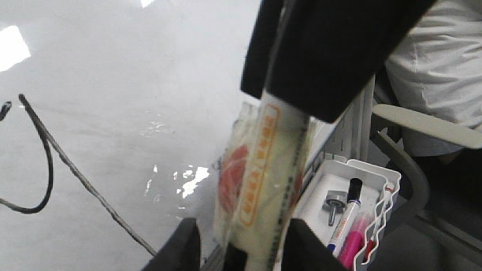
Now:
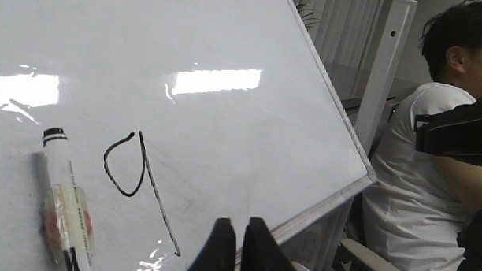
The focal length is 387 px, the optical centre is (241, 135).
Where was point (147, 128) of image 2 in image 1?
[34, 84]
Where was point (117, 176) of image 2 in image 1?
[3, 186]
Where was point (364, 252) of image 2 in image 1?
[400, 114]
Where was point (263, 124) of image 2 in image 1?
[230, 9]
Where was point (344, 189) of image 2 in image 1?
hidden
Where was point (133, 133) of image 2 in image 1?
[9, 103]
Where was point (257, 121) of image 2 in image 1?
[221, 8]
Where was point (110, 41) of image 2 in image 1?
out of view
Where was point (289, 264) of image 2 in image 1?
on the gripper
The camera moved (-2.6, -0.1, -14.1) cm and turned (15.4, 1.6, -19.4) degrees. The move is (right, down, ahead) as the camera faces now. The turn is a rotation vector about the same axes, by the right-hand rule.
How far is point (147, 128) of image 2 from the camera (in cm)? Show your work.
Match in image 1: (34, 84)
Lens distortion: small
With the camera's turn undone = (34, 84) rotated by (-15.4, -1.6, 19.4) degrees = (36, 119)
Shift in x = 36 − 147 = -111 px
Pixels from centre = 36 − 241 = -205 px
Depth = (focal length × move right − pixels from centre × move ahead) ÷ shift = (387 × (-2.6) − (-205) × (-14.1)) ÷ (-111) = (-1006.2 − 2890.5) ÷ (-111) = -3896.7 ÷ (-111) = 35.1 cm
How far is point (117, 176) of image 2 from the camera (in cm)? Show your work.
Match in image 1: (3, 186)
Lens distortion: small
With the camera's turn undone = (3, 186) rotated by (-15.4, -1.6, 19.4) degrees = (-45, 206)
Shift in x = -45 − 117 = -162 px
Pixels from centre = -45 − 241 = -286 px
Depth = (focal length × move right − pixels from centre × move ahead) ÷ shift = (387 × (-2.6) − (-286) × (-14.1)) ÷ (-162) = (-1006.2 − 4032.6) ÷ (-162) = -5038.8 ÷ (-162) = 31.1 cm
